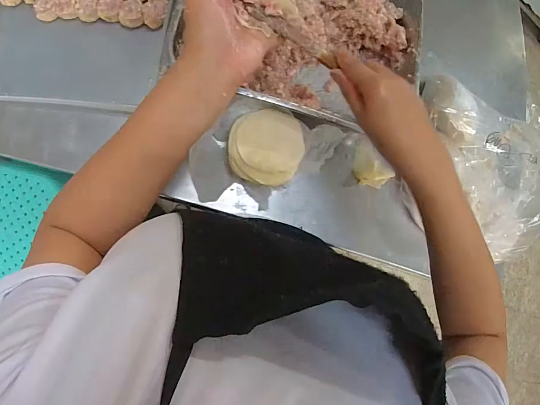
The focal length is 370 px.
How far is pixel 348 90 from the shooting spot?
13.44 inches

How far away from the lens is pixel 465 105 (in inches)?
19.28

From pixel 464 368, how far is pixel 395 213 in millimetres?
324

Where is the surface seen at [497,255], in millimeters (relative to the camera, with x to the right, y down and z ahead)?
(392, 74, 524)

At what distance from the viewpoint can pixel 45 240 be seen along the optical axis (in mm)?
278

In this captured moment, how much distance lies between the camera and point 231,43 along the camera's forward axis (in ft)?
0.950

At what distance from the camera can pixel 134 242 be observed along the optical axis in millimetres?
230

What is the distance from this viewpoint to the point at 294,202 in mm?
516

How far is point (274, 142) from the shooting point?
1.490 feet

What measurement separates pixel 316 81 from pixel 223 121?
0.518 feet

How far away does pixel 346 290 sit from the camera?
0.255 meters

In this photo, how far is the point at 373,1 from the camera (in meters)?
0.451

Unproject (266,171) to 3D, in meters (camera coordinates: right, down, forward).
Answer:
(-0.004, -0.038, 0.450)

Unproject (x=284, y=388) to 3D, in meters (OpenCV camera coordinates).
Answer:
(0.012, 0.101, 0.184)

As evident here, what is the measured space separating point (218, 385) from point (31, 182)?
2.283 ft
